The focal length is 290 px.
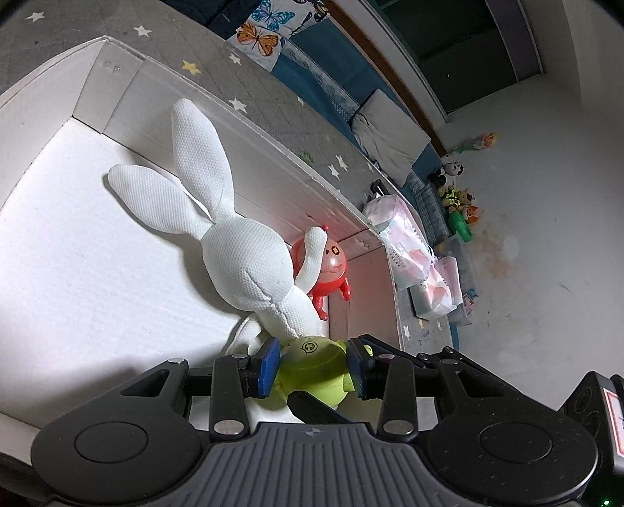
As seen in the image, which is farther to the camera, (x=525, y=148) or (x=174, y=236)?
(x=525, y=148)

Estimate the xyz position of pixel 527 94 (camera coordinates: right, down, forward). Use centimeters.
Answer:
(209.5, -176.8, 185.4)

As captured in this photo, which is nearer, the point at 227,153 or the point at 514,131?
the point at 227,153

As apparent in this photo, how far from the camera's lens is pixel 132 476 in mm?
38

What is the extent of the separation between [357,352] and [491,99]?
10.660 ft

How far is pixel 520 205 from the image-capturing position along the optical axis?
1791 mm

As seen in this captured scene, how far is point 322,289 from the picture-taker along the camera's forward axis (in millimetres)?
216

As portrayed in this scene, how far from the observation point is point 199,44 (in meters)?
0.26

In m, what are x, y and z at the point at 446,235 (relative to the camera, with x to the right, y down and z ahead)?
(0.954, -0.281, 1.940)

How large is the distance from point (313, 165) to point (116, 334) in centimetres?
31.4

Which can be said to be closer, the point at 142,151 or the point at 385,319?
the point at 142,151

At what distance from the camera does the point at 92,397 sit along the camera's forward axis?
0.10 meters

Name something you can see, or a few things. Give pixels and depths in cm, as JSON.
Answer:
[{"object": "white plush rabbit", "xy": [242, 254], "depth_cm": 15.8}, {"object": "star-patterned grey cover", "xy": [273, 101], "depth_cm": 34.4}, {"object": "green toy", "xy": [312, 371], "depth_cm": 14.6}]

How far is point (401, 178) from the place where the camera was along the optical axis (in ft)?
6.28

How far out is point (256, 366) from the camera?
10.5 cm

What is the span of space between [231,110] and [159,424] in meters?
0.17

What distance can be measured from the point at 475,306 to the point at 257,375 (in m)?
2.15

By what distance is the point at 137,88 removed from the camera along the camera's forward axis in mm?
119
